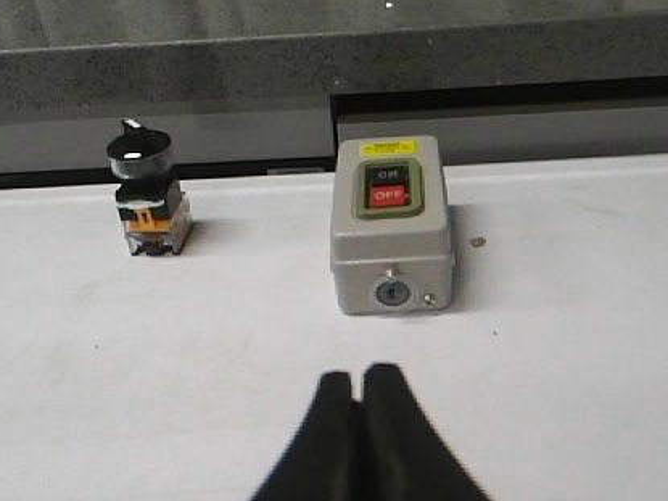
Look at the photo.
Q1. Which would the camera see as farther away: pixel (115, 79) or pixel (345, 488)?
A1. I think pixel (115, 79).

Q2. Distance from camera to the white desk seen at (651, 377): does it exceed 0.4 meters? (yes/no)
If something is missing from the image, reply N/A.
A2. No

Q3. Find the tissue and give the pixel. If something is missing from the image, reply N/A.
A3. N/A

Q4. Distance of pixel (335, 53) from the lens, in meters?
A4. Looks like 0.468 meters.

